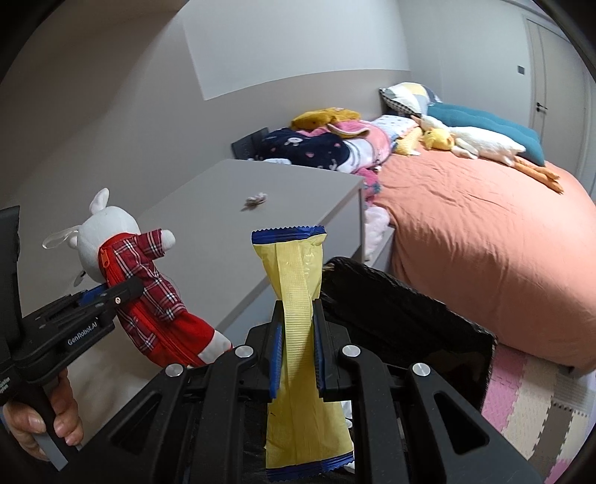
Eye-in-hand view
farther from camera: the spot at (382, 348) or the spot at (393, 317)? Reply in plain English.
Of the pair the spot at (382, 348) and the spot at (393, 317), the one farther out is the spot at (382, 348).
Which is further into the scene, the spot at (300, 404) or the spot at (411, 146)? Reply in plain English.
In this photo, of the spot at (300, 404) and the spot at (411, 146), the more distant one is the spot at (411, 146).
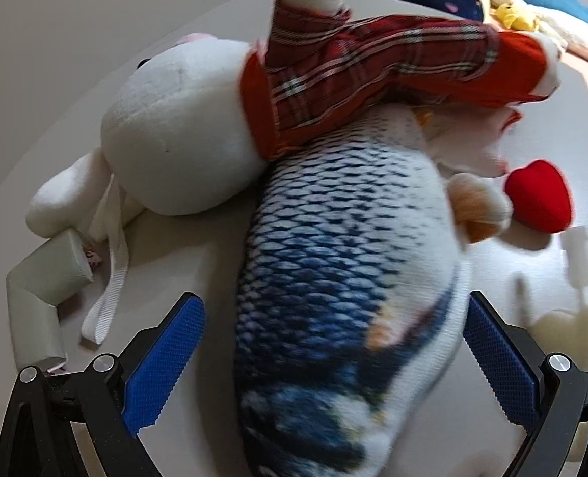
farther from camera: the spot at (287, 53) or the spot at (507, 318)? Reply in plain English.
Of the pair the spot at (287, 53) and the spot at (507, 318), the one farther out is the spot at (507, 318).
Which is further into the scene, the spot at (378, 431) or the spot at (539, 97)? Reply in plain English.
In this photo, of the spot at (378, 431) and the spot at (539, 97), the more distant one is the spot at (539, 97).
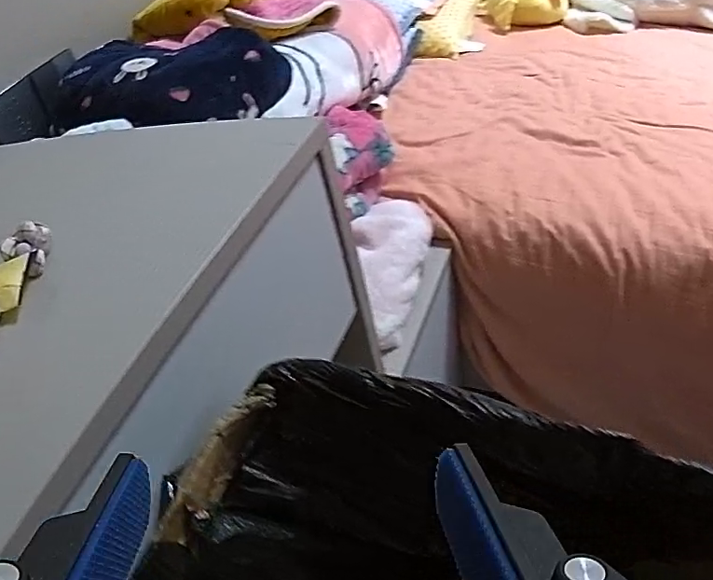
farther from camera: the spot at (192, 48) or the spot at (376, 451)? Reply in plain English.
Of the pair the spot at (192, 48) and the spot at (376, 451), the one farther out is the spot at (192, 48).
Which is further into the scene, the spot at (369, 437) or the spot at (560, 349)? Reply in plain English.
In this photo, of the spot at (369, 437) and the spot at (560, 349), the more distant one is the spot at (560, 349).
